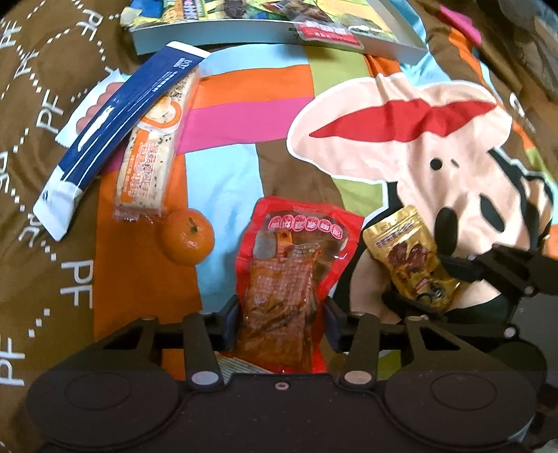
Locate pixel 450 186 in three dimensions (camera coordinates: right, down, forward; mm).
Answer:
(165, -53, 214)

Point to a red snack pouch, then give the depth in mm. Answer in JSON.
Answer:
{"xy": [296, 258], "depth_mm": 137}

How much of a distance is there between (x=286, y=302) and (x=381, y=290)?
9.9 cm

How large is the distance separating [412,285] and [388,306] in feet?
0.090

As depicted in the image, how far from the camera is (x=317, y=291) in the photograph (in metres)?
0.133

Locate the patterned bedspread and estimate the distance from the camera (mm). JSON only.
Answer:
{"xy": [400, 146], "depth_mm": 246}

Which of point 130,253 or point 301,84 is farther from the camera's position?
point 301,84

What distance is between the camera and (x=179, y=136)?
17.0cm

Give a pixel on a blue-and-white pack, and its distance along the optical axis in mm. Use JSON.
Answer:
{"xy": [115, 129], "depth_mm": 136}

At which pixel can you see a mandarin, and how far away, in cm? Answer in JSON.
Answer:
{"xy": [188, 236], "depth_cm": 15.1}

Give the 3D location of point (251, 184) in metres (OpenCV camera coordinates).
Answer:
(-0.025, -0.045, 0.203)

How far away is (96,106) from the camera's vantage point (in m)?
0.154

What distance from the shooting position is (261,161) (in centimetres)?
21.1

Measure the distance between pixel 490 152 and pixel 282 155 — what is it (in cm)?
24.3

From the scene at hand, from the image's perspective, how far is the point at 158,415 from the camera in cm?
4.3

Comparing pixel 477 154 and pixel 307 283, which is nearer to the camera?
pixel 307 283

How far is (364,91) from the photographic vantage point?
0.237m

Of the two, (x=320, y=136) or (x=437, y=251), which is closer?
(x=437, y=251)

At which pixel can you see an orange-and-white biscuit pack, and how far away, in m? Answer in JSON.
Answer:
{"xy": [153, 146], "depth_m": 0.152}

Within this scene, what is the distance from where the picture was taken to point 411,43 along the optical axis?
250mm

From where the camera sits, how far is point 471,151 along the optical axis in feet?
0.757

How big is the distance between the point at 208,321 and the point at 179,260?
0.068 metres
